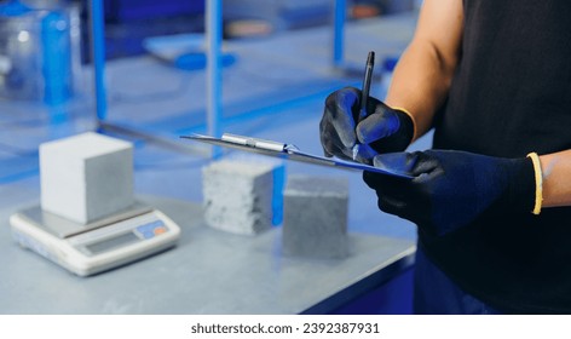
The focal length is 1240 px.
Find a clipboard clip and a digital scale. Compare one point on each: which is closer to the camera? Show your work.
Clipboard clip: at (258, 143), depth ~ 150.1 cm
Digital scale: at (94, 237), depth ~ 184.6 cm
Depths: 150.1 < 184.6
Closer to the camera: clipboard clip
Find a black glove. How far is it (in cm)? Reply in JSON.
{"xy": [453, 187], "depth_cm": 150.2}
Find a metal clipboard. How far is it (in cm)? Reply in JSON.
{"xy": [287, 153], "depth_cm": 149.5}
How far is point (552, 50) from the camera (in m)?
1.592
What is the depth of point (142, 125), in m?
2.526
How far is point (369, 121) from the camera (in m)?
1.587
